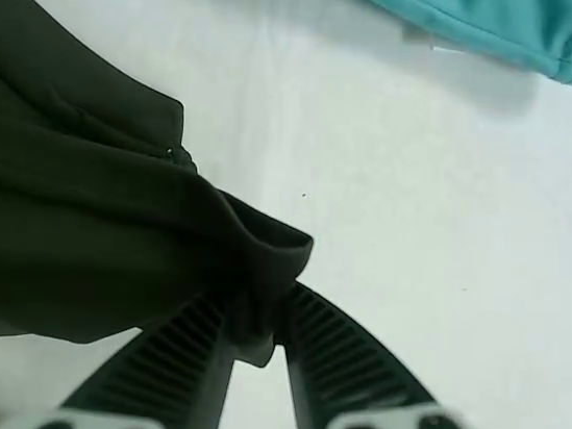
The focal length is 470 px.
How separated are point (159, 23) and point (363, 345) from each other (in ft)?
0.413

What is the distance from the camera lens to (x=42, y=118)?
15.1cm

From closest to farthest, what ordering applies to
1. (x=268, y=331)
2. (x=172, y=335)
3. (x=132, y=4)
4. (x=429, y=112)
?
1. (x=172, y=335)
2. (x=268, y=331)
3. (x=132, y=4)
4. (x=429, y=112)

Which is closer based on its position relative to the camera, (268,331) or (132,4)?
(268,331)

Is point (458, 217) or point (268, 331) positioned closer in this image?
point (268, 331)

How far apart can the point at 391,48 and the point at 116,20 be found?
0.100m

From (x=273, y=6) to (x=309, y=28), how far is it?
0.015 meters

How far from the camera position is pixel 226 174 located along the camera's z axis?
0.569 ft

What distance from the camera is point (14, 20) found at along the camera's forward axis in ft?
0.477

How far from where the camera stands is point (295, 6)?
171mm

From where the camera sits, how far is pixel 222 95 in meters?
0.169

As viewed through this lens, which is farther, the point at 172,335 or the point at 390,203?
the point at 390,203

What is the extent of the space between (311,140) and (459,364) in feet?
0.397

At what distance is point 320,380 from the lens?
9.2 centimetres

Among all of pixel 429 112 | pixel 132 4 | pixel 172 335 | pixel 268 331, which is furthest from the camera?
pixel 429 112

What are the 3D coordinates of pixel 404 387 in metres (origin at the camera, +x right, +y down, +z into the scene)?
(0.022, 0.032, 0.088)

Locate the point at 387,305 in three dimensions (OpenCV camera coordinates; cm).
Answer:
(4.2, 3.8, 19.7)

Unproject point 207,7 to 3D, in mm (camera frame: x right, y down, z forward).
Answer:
(-27, -72, 164)

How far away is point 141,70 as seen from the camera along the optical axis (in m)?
0.161

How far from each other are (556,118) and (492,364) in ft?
0.370

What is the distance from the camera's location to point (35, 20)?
0.148 meters

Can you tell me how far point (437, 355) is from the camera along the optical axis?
0.206 metres

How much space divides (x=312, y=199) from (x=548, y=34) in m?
0.102
